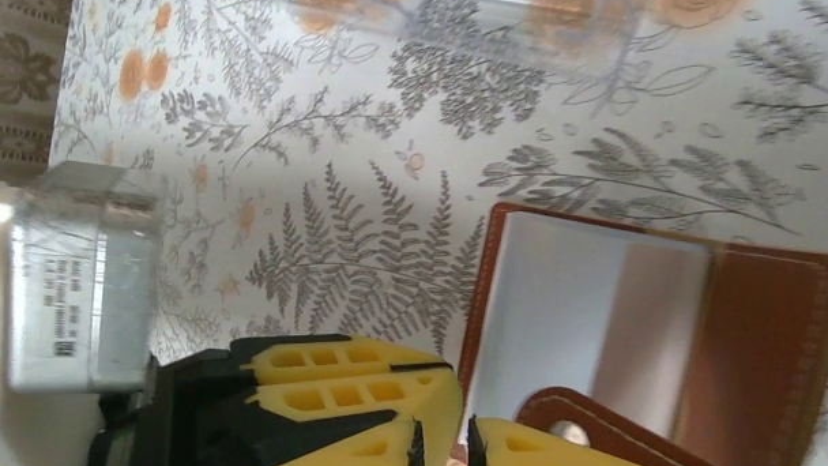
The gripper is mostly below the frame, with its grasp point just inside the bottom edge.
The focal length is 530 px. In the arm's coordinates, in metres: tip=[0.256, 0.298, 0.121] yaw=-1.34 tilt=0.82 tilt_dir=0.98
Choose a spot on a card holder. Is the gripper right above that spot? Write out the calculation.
Card holder: at (742, 324)
Going straight down, the gripper lands at: (630, 376)
Offset right in the image ≈ 0.035 m
Offset up in the image ≈ 0.017 m
Image right, in the arm's axes = (cos(yaw), sin(yaw)) = (cos(-1.34), sin(-1.34)) = (0.229, -0.973)
Image up, in the arm's axes = (-sin(yaw), cos(yaw)) = (0.973, 0.229)
Move = offset right * image right + offset up * image up = 0.035 * (0.229, -0.973) + 0.017 * (0.973, 0.229) = (0.025, -0.030) m
Target = tip + move = (0.256, 0.298) + (0.025, -0.030) = (0.281, 0.268) m
Distance to move = sqrt(0.025^2 + (-0.030)^2) = 0.039 m
Lined up (within 0.02 m)? 0.039 >= 0.02, so no
